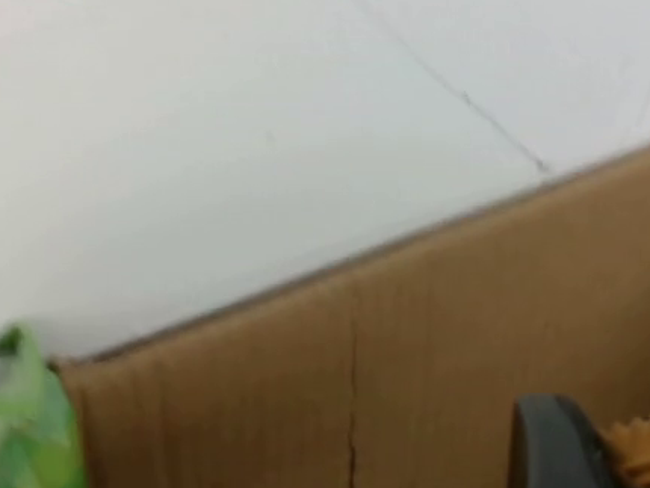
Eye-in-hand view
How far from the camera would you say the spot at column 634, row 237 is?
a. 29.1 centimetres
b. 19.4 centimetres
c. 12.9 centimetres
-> a
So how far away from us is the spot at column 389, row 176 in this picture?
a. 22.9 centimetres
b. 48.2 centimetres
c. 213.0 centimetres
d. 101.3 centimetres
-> a
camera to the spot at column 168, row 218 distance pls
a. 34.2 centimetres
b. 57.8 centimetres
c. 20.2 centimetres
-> c
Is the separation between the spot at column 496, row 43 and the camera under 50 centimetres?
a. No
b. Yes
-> b
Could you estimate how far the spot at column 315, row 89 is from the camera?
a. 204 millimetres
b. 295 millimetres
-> a
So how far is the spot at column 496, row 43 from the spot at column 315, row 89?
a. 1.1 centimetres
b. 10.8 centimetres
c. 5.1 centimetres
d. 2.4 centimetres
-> c
